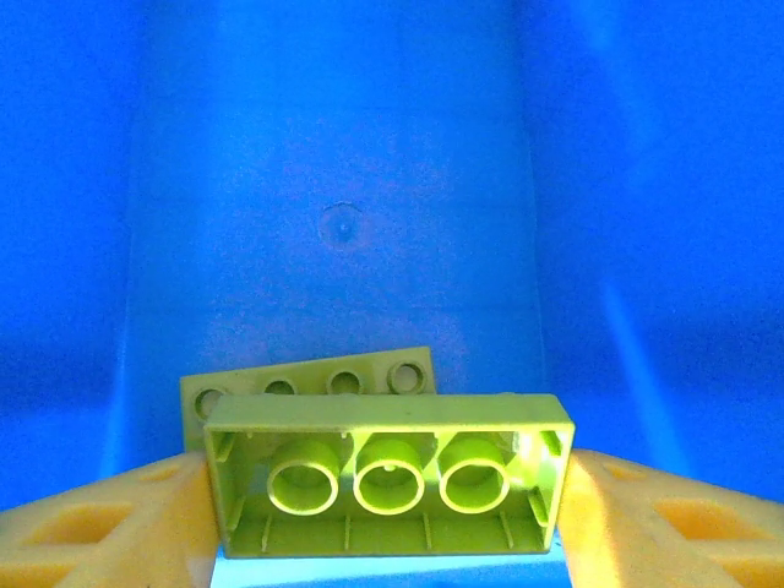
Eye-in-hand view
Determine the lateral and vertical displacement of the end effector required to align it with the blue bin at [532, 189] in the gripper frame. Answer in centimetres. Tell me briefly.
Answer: Shift 5.0 cm to the right and 3.3 cm up.
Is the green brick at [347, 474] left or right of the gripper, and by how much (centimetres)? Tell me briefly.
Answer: 0.8 cm to the left or so.
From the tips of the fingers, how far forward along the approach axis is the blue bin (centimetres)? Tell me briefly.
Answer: Approx. 9.5 cm.
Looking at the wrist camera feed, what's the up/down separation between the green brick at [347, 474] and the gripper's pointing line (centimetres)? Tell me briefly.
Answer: Roughly 0.3 cm up.
